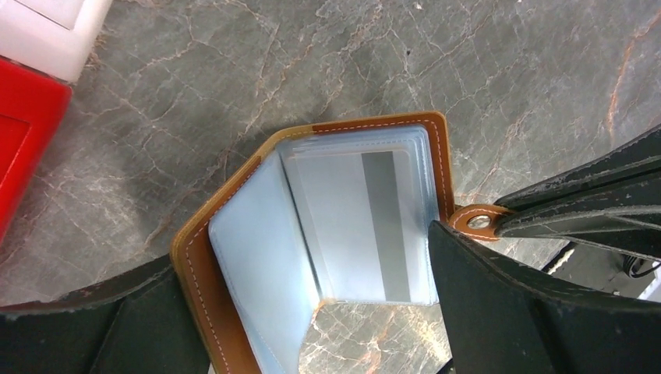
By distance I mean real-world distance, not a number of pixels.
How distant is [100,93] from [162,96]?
0.076 ft

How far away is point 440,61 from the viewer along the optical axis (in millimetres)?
200

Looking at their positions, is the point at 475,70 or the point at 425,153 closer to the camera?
the point at 425,153

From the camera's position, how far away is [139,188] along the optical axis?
0.496ft

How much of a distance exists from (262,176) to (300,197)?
27mm

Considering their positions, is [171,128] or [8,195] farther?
[171,128]

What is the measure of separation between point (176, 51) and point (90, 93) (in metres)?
0.039

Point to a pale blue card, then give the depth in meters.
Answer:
(366, 226), 0.150 meters

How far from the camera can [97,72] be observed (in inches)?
5.41

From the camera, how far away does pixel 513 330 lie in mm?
77

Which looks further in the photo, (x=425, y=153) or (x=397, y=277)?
(x=397, y=277)

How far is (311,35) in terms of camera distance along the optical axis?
168 mm

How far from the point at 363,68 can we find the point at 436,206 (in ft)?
0.286

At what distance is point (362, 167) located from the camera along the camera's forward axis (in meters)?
0.137

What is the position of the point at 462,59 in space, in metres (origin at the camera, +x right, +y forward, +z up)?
(0.078, 0.206, 0.079)

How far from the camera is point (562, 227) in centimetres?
12.9

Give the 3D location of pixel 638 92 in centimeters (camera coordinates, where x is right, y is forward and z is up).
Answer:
(25.3, 27.9, 8.0)

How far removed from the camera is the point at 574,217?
0.117 m
